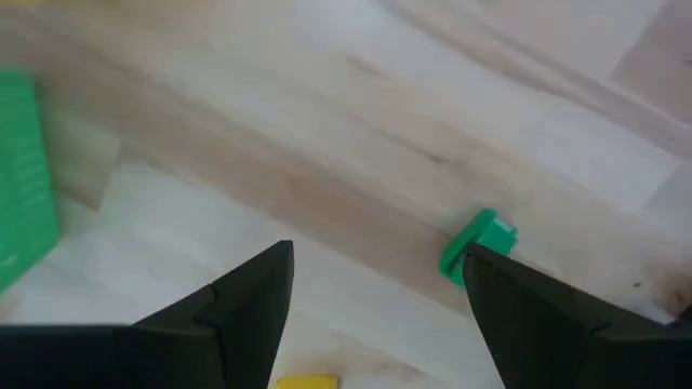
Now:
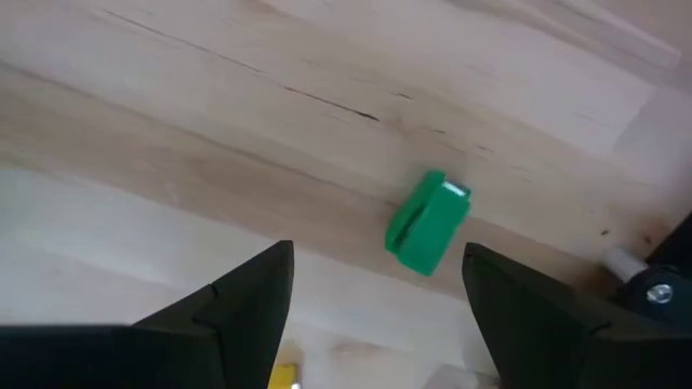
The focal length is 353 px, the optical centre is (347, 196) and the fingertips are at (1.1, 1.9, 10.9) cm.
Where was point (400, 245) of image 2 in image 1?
[452, 269]
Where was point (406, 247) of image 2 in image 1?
[457, 271]
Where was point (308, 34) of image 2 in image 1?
[398, 91]
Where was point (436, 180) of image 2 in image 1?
[488, 216]
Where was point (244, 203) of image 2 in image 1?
[325, 221]
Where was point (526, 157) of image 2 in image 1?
[567, 206]
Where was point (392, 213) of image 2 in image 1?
[447, 242]
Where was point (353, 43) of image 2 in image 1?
[431, 101]
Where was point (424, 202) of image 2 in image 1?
[477, 234]
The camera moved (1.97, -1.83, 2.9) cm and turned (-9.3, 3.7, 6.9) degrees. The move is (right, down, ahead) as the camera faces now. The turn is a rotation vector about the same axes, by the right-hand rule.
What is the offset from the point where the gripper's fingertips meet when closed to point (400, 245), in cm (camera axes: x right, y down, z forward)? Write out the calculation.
Same point in image 1: (452, 269)
Lens distortion: small
Corrected for the turn = (452, 269) rotated by (9.3, -3.7, -6.9) degrees = (430, 199)
Disparity in y = 199 - 245 = -46 px
Pixels from centre = 199 - 196 = 3 px
Depth = (focal length × move down - pixels from centre × move ahead) / disparity = (353 × (-1.83) - 3 × 2.9) / (-46) = (-645.99 - 8.7) / (-46) = -654.69 / (-46) = 14.2 cm
Right of the camera = (x - centre x) × depth / focal length = (400 - 347) × 14.2 / 353 = 2.1 cm
Down from the camera = (y - centre y) × depth / focal length = (245 - 196) × 14.2 / 353 = 2.0 cm
From the fingertips = (right, down, depth) - fingertips = (2.1, 2.0, 14.2) - (1.1, 1.9, 10.9) = (1.0, 0.1, 3.3) cm
Between the fingers? no
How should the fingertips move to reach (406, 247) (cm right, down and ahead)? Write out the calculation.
Same point in image 1: (457, 271)
Lens distortion: small
Corrected for the turn = (457, 271) rotated by (9.3, -3.7, -6.9) degrees = (435, 200)
Disparity in y = 200 - 247 = -47 px
Pixels from centre = 200 - 196 = 4 px
Depth = (focal length × move down - pixels from centre × move ahead) / disparity = (353 × (-1.83) - 4 × 2.9) / (-47) = (-645.99 - 11.6) / (-47) = -657.59 / (-47) = 14.0 cm
Right of the camera = (x - centre x) × depth / focal length = (406 - 347) × 14.0 / 353 = 2.3 cm
Down from the camera = (y - centre y) × depth / focal length = (247 - 196) × 14.0 / 353 = 2.0 cm
From the fingertips = (right, down, depth) - fingertips = (2.3, 2.0, 14.0) - (1.1, 1.9, 10.9) = (1.2, 0.1, 3.1) cm
Between the fingers? no
